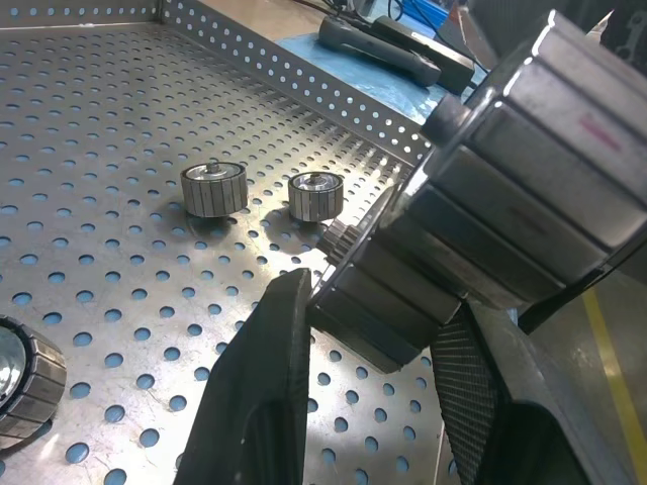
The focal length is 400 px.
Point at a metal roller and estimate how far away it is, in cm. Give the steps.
Pixel: (214, 186)
Edge pixels: (183, 192), (245, 186)
Span in the image = √((245 - 183)² + (192 - 186)²) = 62 px
Real span ≈ 3.2 cm
Depth = focal length × real span / span in the image = 400 × 3.2 / 62 = 20.6 cm
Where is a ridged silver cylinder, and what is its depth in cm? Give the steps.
Pixel: (315, 192)
Edge pixels: (289, 197), (343, 197)
Span in the image = 343 - 289 = 54 px
Real span ≈ 3.3 cm
Depth = focal length × real span / span in the image = 400 × 3.3 / 54 = 24.4 cm
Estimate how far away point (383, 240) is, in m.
0.069
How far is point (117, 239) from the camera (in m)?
0.188
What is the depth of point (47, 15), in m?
0.318
